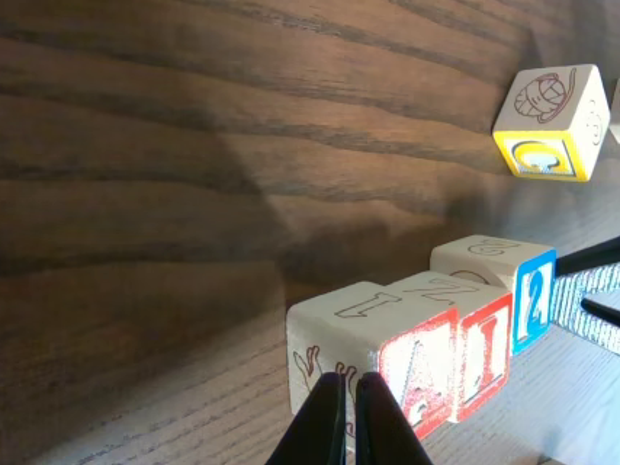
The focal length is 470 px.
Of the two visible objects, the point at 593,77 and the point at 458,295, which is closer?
the point at 458,295

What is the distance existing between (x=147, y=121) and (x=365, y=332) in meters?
0.06

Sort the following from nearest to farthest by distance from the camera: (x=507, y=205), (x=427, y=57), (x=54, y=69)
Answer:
(x=54, y=69) → (x=427, y=57) → (x=507, y=205)

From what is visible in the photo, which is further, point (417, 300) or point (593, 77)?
point (593, 77)

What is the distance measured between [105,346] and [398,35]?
4.17 inches

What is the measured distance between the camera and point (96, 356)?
0.09 m

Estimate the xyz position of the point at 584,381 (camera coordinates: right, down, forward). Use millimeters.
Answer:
(183, 100, 300)

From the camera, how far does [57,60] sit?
0.08m

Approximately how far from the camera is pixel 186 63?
0.09 m

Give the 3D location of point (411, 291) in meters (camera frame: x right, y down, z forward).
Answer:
(0.027, 0.016, 0.124)

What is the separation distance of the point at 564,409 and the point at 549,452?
1.08 inches

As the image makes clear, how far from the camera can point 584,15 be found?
215 mm

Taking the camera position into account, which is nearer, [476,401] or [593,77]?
[476,401]

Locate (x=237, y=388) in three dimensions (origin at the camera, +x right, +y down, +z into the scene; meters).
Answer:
(-0.016, 0.036, 0.110)

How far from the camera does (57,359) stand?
0.277ft

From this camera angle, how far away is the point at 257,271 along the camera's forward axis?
0.360 ft

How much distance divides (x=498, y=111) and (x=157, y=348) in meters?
0.14

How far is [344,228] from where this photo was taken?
0.13m

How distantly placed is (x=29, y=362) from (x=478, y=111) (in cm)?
14.9

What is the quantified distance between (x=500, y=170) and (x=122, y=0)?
5.72 inches

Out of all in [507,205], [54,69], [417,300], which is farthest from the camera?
[507,205]

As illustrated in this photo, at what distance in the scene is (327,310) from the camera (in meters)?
0.11

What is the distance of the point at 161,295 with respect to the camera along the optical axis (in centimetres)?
9.5
